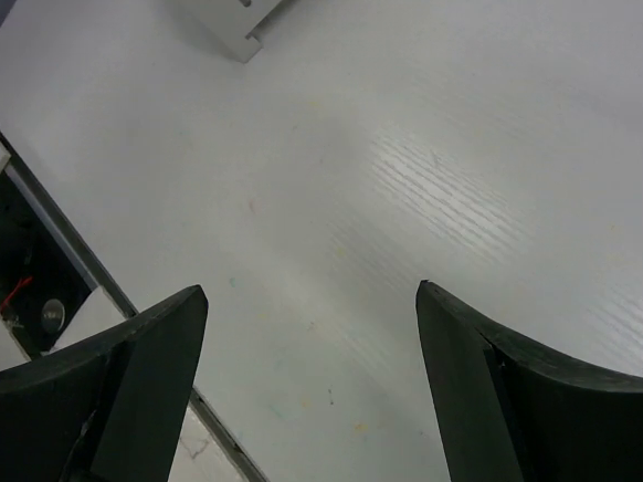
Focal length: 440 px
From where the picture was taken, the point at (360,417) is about 25.6 cm away.
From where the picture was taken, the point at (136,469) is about 9.6 cm away.
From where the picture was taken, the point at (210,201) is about 32.9 cm away.
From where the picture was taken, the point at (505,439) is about 7.7 cm away.
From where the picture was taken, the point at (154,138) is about 36.6 cm away.
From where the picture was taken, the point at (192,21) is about 37.1 cm away.
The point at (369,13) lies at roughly 30.0 cm from the camera.
